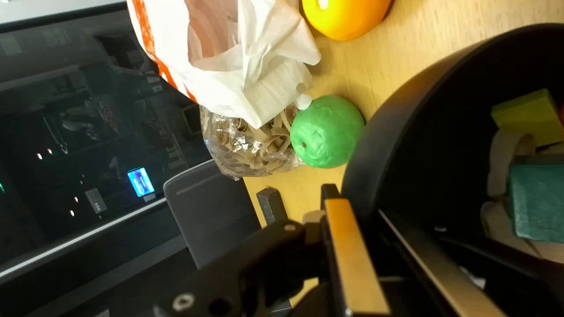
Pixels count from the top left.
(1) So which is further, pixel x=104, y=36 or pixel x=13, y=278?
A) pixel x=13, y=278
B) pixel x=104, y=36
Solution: B
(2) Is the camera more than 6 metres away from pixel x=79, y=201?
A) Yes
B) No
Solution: B
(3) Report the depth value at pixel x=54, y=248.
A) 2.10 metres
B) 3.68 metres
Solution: A
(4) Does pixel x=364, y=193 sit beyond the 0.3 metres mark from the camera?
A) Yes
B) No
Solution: B
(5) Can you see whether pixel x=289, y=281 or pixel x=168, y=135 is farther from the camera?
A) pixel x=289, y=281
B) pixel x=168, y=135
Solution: B
